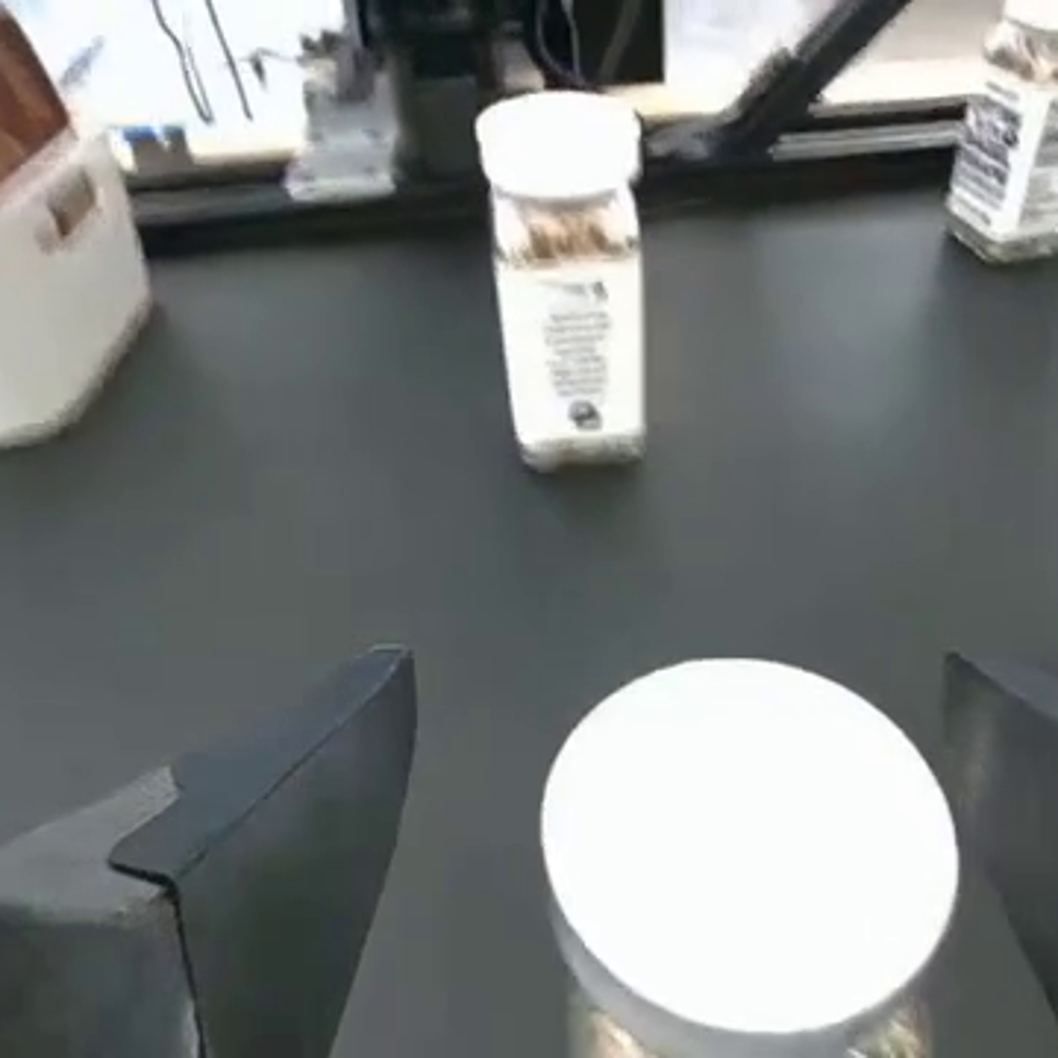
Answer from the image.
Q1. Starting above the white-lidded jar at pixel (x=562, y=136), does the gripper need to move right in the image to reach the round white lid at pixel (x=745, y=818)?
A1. Yes.

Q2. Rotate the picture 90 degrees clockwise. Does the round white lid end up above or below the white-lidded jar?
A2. Below.

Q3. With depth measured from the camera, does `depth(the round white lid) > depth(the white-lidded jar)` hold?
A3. No.

